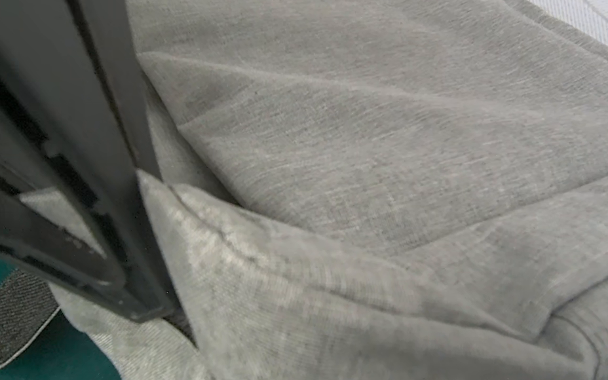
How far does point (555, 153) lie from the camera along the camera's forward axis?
0.154 metres

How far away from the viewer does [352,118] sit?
0.493 ft

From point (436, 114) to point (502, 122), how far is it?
0.024m

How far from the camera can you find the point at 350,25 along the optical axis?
223 millimetres

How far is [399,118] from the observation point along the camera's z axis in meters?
0.155

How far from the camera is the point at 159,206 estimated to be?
0.252ft

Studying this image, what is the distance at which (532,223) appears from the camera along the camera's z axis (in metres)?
0.124

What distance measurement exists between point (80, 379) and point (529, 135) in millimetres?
207

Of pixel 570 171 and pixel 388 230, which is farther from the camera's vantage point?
pixel 570 171

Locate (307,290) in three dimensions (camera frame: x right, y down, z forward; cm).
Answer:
(0.0, 1.6, 7.4)

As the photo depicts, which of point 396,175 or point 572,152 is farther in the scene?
point 572,152

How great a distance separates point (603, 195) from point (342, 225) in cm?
7.8

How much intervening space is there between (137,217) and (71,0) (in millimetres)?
35

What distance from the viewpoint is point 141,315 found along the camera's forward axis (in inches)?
3.72

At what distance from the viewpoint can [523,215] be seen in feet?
0.420

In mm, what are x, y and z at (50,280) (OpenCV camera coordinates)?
(-56, 19, 90)

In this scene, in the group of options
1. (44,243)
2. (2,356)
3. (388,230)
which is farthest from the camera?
(2,356)

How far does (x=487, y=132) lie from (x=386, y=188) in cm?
4.9

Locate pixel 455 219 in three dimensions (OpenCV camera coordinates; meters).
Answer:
(0.040, 0.008, 0.126)

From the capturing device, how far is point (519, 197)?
0.136m

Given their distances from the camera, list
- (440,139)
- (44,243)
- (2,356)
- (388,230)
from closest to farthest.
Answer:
(44,243) → (388,230) → (440,139) → (2,356)

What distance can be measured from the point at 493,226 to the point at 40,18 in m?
0.113
